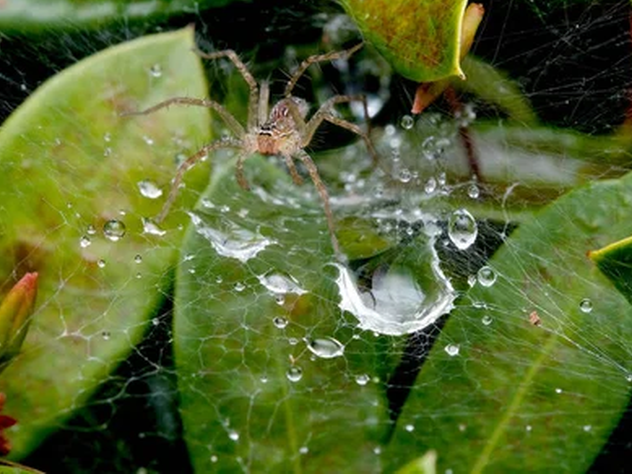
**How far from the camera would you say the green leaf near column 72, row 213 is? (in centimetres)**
13.5 cm.

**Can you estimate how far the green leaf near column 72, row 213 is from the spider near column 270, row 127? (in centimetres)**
3.5 cm.

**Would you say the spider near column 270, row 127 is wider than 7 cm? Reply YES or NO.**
NO.

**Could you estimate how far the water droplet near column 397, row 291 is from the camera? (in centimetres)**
13.3 cm.

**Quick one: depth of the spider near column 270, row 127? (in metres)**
0.162 m.

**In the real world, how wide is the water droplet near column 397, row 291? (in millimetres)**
12 mm.

